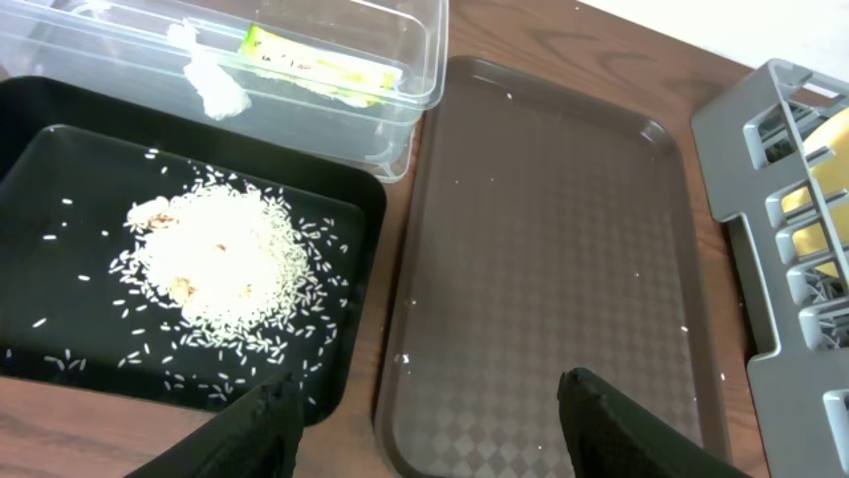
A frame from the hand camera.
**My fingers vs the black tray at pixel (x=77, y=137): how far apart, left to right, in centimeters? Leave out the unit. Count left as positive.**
+26.6

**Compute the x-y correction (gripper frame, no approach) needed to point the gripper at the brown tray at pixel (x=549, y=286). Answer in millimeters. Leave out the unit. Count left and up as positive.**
[-110, -136]

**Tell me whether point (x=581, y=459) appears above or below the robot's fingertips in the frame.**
below

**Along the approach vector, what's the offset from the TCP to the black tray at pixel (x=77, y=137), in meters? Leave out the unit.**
0.254

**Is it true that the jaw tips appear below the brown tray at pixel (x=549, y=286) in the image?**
yes

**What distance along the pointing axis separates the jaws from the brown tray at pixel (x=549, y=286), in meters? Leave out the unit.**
0.261

